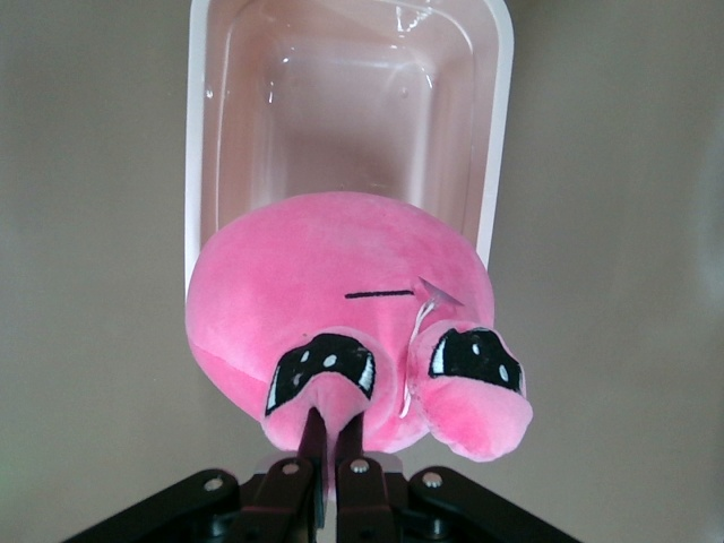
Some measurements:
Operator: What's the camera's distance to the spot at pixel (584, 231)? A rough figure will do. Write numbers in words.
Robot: Fifty centimetres.
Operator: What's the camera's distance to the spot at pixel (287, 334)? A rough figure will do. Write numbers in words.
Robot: Twenty centimetres.
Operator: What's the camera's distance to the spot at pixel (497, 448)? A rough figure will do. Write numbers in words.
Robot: Sixteen centimetres.
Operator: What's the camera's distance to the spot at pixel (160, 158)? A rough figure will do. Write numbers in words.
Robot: Forty-five centimetres.
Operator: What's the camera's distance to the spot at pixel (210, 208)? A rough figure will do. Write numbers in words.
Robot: Thirty-four centimetres.
